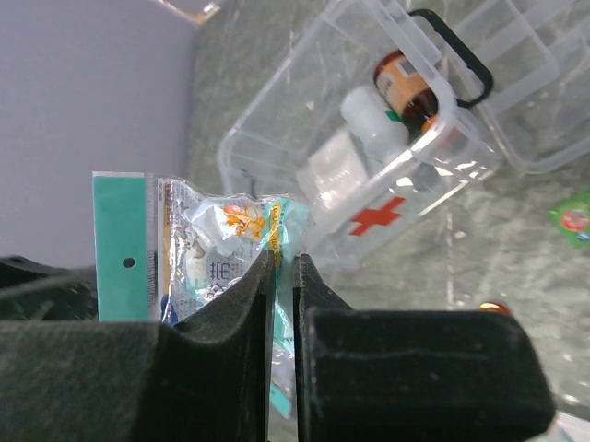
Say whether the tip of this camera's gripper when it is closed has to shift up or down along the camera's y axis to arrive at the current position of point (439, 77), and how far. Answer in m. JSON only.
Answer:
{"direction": "up", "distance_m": 0.105}

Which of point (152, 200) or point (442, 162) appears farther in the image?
point (442, 162)

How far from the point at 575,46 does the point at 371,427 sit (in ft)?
1.170

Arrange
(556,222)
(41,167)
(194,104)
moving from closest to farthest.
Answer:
(556,222)
(41,167)
(194,104)

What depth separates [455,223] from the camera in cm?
32.7

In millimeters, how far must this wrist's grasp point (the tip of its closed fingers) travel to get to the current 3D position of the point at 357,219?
160

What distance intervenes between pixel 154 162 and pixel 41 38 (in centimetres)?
25.0

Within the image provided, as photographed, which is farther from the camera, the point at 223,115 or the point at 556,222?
the point at 223,115

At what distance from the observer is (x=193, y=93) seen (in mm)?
717

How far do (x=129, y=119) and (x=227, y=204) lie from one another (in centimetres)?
59.9

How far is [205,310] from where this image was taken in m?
0.087

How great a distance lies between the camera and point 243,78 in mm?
596

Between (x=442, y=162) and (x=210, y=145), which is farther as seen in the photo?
(x=210, y=145)

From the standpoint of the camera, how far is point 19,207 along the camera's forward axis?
52.7 centimetres

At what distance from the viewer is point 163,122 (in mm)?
696

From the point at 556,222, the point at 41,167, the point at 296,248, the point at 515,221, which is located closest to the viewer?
the point at 296,248

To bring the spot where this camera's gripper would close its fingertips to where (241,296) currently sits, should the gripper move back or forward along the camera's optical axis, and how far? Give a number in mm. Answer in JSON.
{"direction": "back", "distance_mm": 52}

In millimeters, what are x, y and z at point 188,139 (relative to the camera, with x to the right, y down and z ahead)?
(-221, -154, 705)

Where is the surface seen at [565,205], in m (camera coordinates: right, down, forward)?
(0.187, -0.009, 0.254)

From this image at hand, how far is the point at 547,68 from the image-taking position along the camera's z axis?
0.953ft

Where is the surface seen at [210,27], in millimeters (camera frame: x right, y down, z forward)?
(-178, -373, 702)

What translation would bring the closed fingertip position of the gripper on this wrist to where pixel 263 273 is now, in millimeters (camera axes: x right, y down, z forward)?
(-9, 1, -32)

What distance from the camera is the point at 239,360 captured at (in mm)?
61

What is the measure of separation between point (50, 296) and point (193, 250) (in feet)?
0.222

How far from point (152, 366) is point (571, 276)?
12.35 inches

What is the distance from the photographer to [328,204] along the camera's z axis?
1.335 feet

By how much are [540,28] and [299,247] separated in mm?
303
